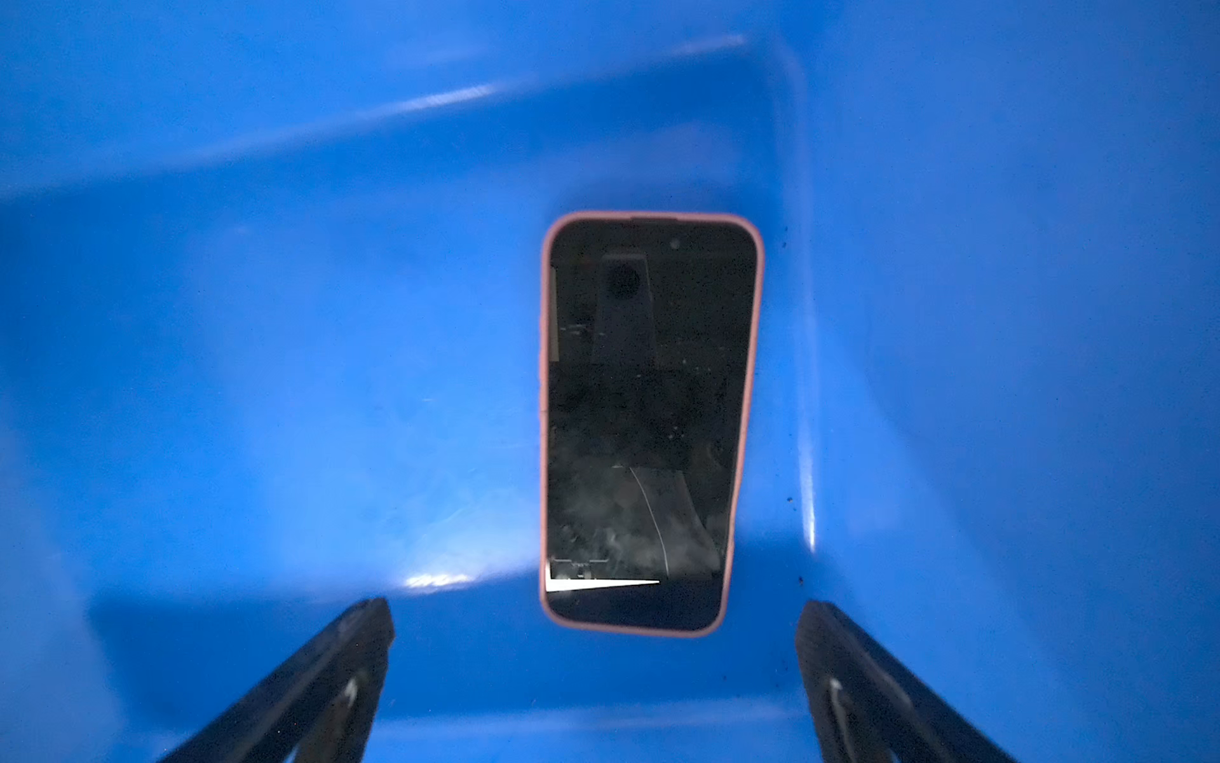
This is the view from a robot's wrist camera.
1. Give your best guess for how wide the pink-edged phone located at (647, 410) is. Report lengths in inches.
3.0 inches
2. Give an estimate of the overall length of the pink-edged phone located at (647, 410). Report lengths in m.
0.151 metres
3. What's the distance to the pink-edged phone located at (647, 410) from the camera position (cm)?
15.6 centimetres
